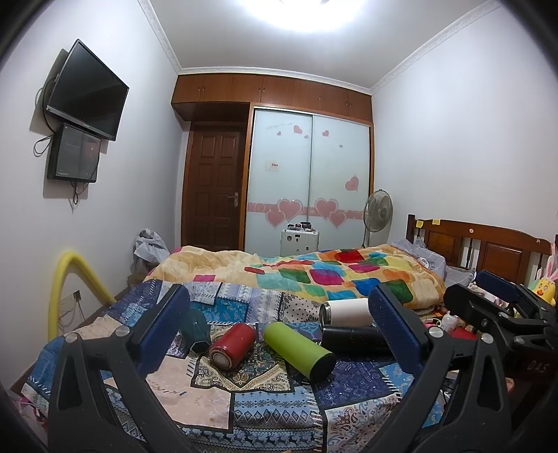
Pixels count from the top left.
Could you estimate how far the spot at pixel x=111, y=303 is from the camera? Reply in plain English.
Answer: The spot at pixel x=111, y=303 lies at roughly 112.5 centimetres from the camera.
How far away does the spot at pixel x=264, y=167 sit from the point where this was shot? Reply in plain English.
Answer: Measured from the camera, the spot at pixel x=264, y=167 is 232.4 centimetres away.
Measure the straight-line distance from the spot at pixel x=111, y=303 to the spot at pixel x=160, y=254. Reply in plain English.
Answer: The distance from the spot at pixel x=111, y=303 to the spot at pixel x=160, y=254 is 69.7 centimetres.
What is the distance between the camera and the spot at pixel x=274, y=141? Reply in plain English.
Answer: The depth of the spot at pixel x=274, y=141 is 230.6 centimetres.
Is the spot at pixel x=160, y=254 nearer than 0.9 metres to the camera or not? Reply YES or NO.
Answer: NO.
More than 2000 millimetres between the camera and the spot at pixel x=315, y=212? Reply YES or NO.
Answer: YES.
